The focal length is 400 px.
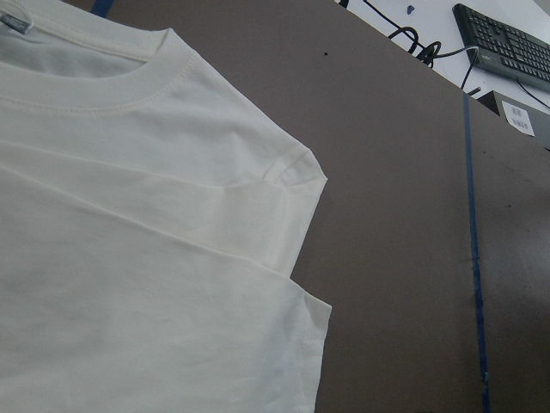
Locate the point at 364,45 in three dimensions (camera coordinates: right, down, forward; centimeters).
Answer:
(9.5, -17.4, 42.6)

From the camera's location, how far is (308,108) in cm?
35.3

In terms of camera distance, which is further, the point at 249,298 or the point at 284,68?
the point at 284,68

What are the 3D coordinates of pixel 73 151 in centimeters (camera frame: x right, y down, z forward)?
(-12.0, -3.4, 23.7)

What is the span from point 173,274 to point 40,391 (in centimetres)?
8.8

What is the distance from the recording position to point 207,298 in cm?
25.2

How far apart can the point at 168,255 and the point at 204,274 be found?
0.086 ft

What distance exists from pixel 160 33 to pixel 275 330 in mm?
230

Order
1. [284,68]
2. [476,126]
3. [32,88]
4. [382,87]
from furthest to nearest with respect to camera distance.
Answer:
[476,126] > [382,87] > [284,68] > [32,88]

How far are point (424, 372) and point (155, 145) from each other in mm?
276

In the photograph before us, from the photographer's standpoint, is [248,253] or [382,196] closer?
[248,253]

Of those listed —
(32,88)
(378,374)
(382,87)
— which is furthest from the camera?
(382,87)

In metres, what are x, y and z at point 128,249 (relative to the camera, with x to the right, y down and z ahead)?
(-0.086, 0.024, 0.235)

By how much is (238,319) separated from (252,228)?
0.210 ft

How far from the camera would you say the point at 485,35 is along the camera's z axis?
79.0 centimetres

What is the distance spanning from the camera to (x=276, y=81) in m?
0.342

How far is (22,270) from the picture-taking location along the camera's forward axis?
0.201 meters

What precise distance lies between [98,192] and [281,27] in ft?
0.759

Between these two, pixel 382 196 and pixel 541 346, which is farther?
pixel 541 346

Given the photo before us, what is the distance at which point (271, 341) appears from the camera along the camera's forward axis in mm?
265

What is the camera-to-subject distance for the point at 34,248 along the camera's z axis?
20.8cm

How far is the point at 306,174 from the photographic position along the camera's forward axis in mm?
328

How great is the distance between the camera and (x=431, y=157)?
428mm
